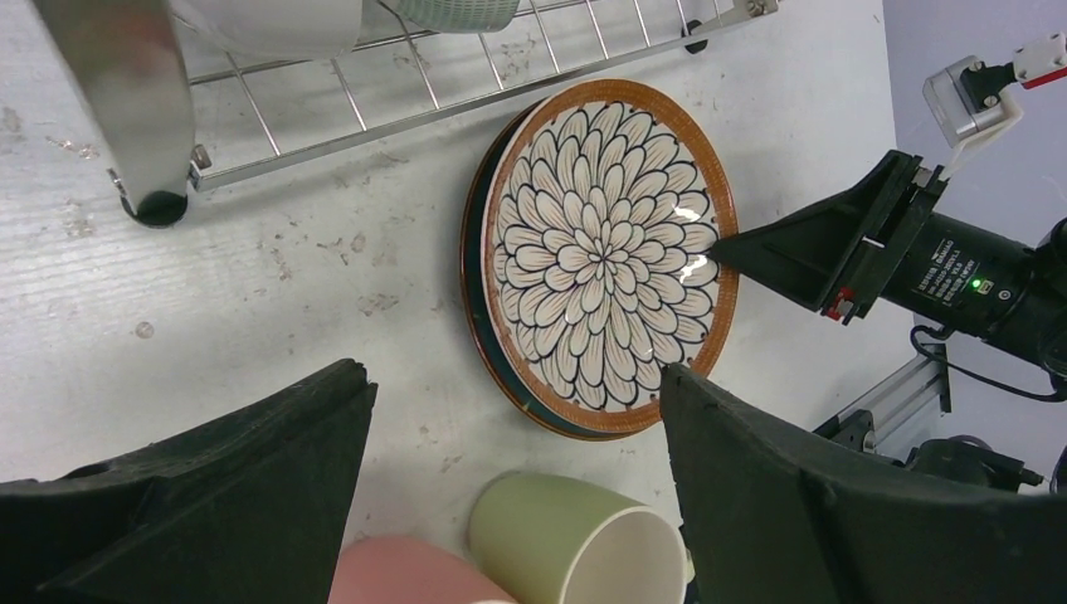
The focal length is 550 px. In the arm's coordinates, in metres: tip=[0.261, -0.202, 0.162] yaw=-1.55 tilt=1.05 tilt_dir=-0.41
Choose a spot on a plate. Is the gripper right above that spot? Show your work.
Plate: at (609, 206)
Spot straight below the gripper: (345, 346)
Gap right in the image ≈ 0.157 m
Gap up in the image ≈ 0.087 m
Image right, in the arm's axes = (cos(yaw), sin(yaw)) = (cos(-1.55), sin(-1.55)) = (0.021, -1.000)
Image up, in the arm's axes = (-sin(yaw), cos(yaw)) = (1.000, 0.021)
Move = gap right × image right + gap up × image up = 0.157 × (0.021, -1.000) + 0.087 × (1.000, 0.021) = (0.090, -0.155) m
New position = tip + move = (0.261, -0.202) + (0.090, -0.155) = (0.351, -0.357) m
Distance to move = √(0.090² + (-0.155)²) = 0.179 m
Lined up (within 0.02 m)? 0.179 ≥ 0.02, so no
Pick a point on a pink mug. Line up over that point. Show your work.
Pink mug: at (394, 571)
Spot straight below the gripper: (345, 346)
Gap right in the image ≈ 0.007 m
Gap up in the image ≈ -0.096 m
Image right, in the arm's axes = (cos(yaw), sin(yaw)) = (cos(-1.55), sin(-1.55)) = (0.021, -1.000)
Image up, in the arm's axes = (-sin(yaw), cos(yaw)) = (1.000, 0.021)
Move = gap right × image right + gap up × image up = 0.007 × (0.021, -1.000) + (-0.096) × (1.000, 0.021) = (-0.096, -0.009) m
New position = tip + move = (0.261, -0.202) + (-0.096, -0.009) = (0.165, -0.211) m
Distance to move = √((-0.096)² + (-0.009)²) = 0.096 m
Already lined up (within 0.02 m)? 0.096 ≥ 0.02, so no
